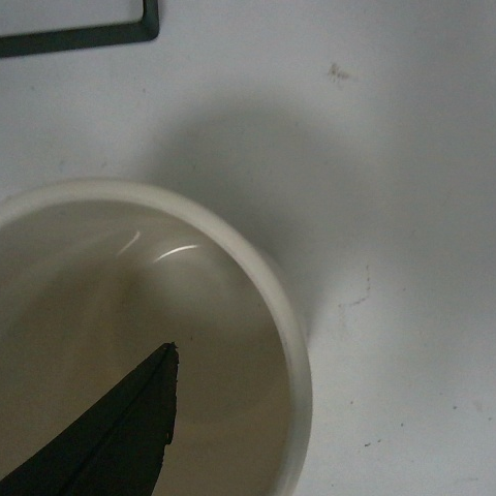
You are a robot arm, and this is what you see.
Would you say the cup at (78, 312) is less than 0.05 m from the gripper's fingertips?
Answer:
No.
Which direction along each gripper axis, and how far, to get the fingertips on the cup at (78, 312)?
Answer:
Left: 0.089 m, down: 0.026 m, forward: 0.045 m.
